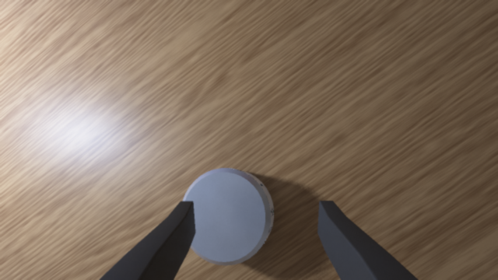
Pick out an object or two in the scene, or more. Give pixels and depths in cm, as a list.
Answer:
- can (230,215): 22.7 cm

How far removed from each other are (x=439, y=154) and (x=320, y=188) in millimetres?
110

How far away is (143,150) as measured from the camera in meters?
0.294

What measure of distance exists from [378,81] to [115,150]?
0.973 ft

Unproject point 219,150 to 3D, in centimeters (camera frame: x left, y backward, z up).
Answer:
(3.2, -27.5, -1.2)

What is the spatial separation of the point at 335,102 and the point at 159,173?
202 mm

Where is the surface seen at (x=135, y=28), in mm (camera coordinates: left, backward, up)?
(144, -325, 140)

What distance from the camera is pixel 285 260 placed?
244 mm

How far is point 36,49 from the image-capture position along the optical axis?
354 millimetres

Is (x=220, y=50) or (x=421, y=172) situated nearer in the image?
(x=421, y=172)

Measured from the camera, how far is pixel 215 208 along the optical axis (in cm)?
23.0

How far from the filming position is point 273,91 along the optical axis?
27.4 cm

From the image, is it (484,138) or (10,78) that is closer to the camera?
(484,138)

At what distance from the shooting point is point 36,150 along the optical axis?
32.6 cm

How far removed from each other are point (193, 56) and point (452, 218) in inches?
11.92

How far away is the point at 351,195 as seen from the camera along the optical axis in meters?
0.241

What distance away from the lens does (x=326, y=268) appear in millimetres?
236

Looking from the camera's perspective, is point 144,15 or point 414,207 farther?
point 144,15
